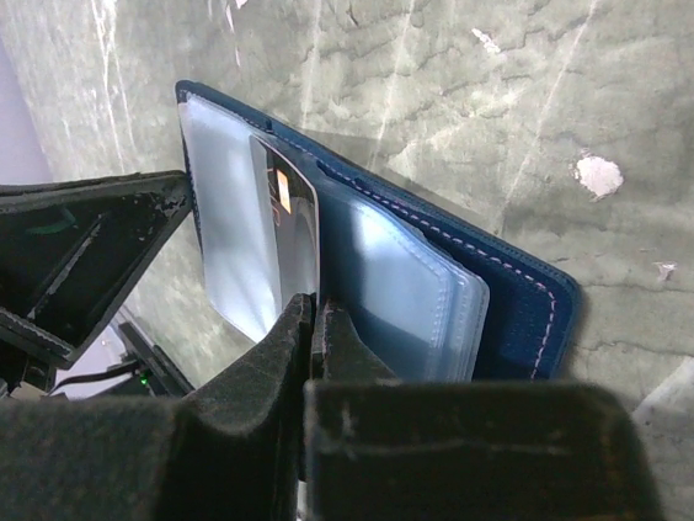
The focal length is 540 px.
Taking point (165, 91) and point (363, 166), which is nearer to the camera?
point (363, 166)

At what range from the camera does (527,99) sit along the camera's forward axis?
0.295ft

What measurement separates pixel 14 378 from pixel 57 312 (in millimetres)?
28

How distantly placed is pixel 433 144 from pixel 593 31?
0.04 metres

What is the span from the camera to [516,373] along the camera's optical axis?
10.9cm

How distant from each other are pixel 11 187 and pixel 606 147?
0.21 m

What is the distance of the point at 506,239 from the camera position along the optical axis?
10.6cm

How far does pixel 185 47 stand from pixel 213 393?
15.1 centimetres

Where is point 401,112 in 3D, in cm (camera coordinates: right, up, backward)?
(1.2, 3.2, -11.5)

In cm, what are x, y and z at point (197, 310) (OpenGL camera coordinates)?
(-8.7, -2.9, -30.9)

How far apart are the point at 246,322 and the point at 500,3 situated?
0.536ft

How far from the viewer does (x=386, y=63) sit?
11.3cm

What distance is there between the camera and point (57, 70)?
1.226 feet

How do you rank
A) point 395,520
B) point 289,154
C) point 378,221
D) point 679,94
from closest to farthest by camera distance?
point 395,520 < point 679,94 < point 378,221 < point 289,154

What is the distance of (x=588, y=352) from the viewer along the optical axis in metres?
0.10

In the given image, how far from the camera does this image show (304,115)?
14.5 centimetres

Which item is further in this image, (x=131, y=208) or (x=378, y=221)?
(x=131, y=208)

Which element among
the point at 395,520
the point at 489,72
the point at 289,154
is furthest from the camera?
the point at 289,154

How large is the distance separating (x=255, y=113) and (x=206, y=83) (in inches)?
1.40

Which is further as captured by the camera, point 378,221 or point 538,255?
point 378,221

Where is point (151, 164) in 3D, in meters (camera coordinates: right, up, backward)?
(-0.101, 0.050, -0.274)

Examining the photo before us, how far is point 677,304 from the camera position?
8.3 cm

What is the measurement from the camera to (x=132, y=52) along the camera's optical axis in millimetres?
237
